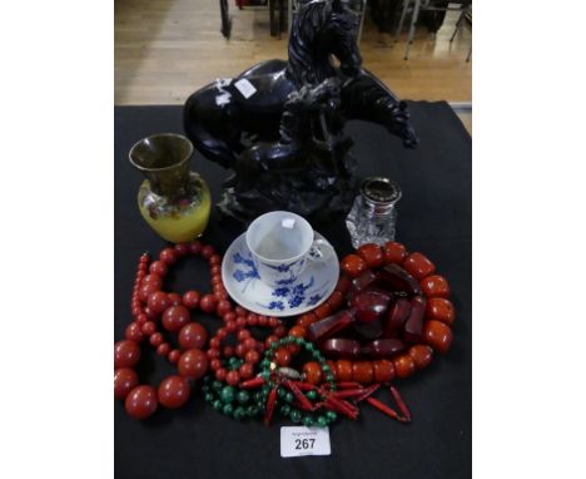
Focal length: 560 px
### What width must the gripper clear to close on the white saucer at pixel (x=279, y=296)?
11.7 cm

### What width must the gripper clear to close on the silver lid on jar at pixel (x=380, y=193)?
4.3 cm

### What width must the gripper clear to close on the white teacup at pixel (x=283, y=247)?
8.9 cm

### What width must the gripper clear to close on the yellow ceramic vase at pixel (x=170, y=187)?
7.4 cm

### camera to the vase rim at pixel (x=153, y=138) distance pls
62.0 cm

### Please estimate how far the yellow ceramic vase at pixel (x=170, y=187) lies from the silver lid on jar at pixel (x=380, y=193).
23.1 cm

